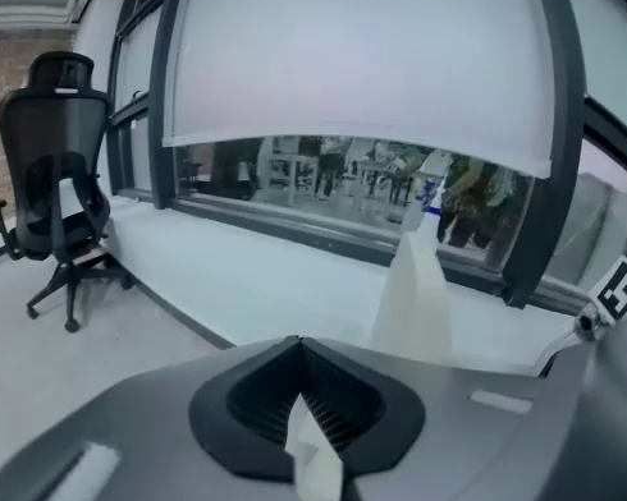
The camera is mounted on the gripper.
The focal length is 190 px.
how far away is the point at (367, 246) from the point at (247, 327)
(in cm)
45.3
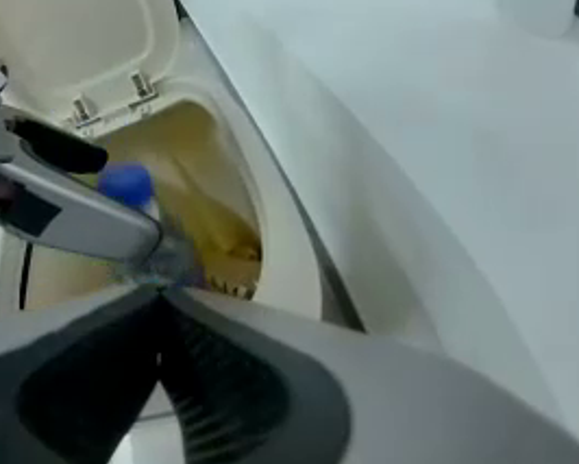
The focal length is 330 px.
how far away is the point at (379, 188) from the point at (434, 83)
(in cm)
9.4
